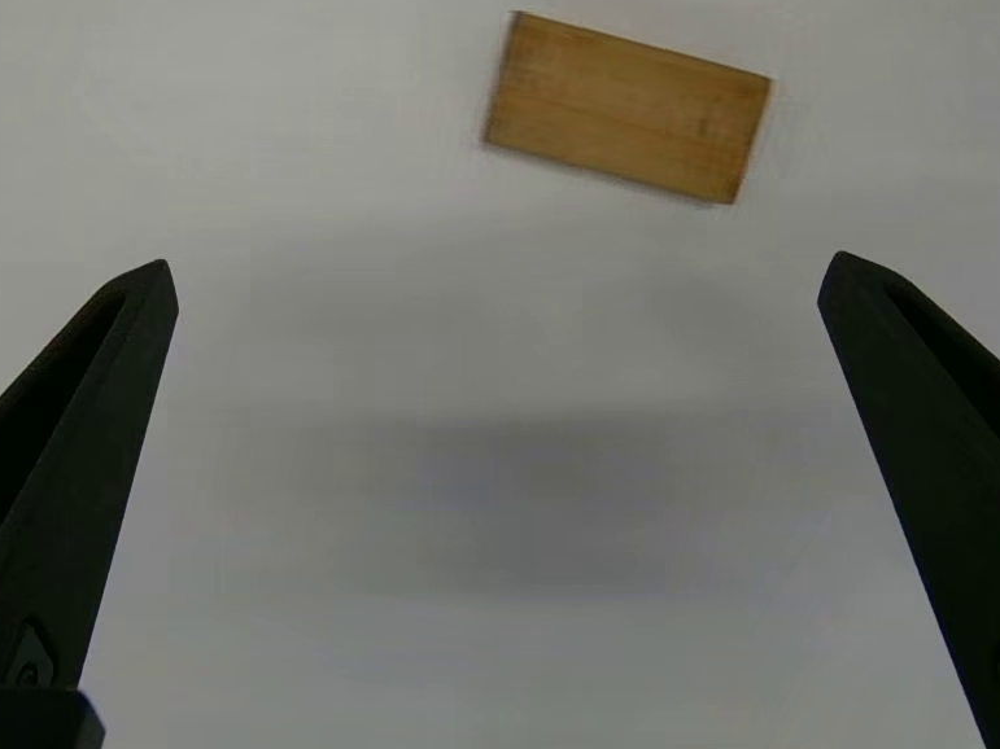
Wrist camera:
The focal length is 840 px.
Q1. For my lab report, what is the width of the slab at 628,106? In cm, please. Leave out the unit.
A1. 3.2

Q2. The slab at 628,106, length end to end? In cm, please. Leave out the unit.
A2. 6.5

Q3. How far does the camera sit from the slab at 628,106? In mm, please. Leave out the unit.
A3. 205

